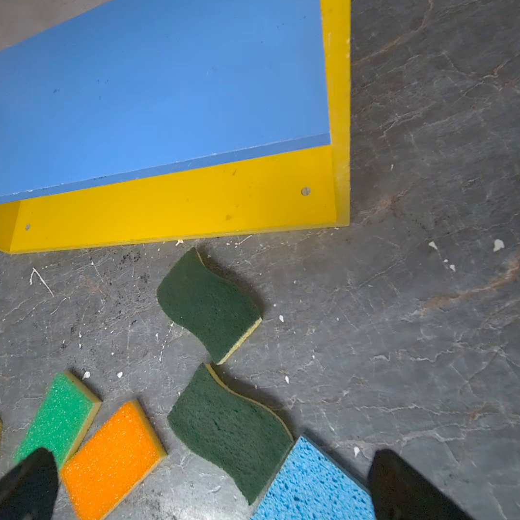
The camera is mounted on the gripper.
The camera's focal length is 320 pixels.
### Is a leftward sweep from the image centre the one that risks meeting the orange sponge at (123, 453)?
Yes

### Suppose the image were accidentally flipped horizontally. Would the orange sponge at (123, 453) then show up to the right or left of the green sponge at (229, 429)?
Right

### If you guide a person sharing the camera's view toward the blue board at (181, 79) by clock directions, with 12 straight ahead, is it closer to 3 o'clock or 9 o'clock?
9 o'clock

